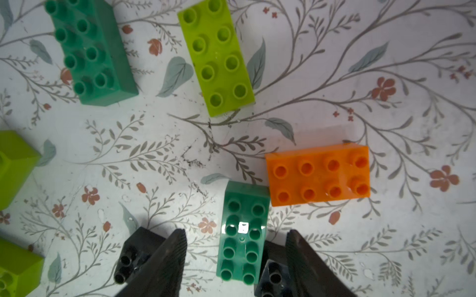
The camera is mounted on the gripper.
[request] The orange brick located at [318, 174] doesn't move. Which way, right or left, does the lime green lego brick located at [205, 21] need to travel in the image to reach it?
[reply] right
[request] is the lime green lego brick located at [205, 21] down or up from the orange brick located at [318, 174] in the photo? one word answer
[reply] up
